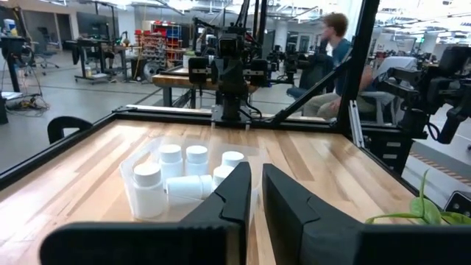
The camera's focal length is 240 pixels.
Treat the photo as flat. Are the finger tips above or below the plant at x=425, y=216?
above
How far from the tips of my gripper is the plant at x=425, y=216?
41.2cm
